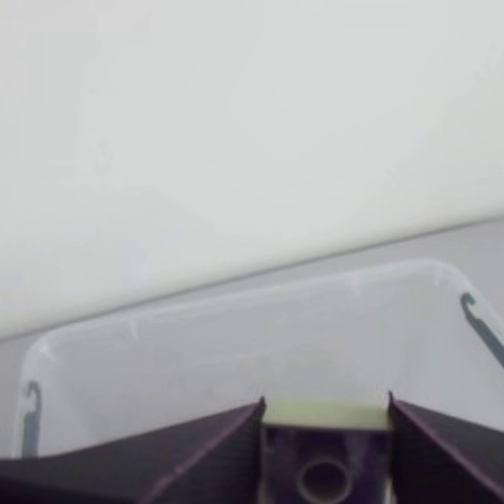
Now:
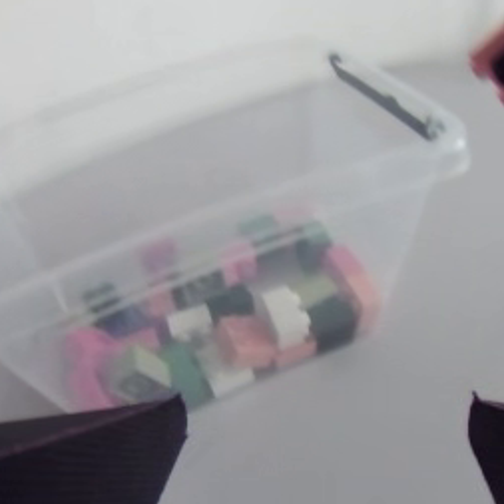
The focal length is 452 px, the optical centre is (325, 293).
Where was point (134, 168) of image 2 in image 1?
[225, 389]
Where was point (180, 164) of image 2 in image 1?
[276, 386]
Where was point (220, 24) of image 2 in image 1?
[318, 165]
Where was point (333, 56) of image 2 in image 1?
[465, 296]
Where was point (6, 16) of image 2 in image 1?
[81, 126]
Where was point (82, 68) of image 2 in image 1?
[163, 197]
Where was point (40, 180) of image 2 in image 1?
[117, 391]
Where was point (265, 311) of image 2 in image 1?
out of view
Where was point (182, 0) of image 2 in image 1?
[280, 135]
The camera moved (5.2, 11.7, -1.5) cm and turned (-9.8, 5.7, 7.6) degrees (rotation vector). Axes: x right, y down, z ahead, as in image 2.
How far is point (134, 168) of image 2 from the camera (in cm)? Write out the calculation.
Same point in image 1: (225, 389)
Lens distortion: too large to triangulate
Depth by eye ≈ 30.5 cm
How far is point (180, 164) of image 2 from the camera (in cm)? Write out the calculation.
Same point in image 1: (276, 386)
Lens distortion: too large to triangulate
Depth by eye ≈ 32.6 cm
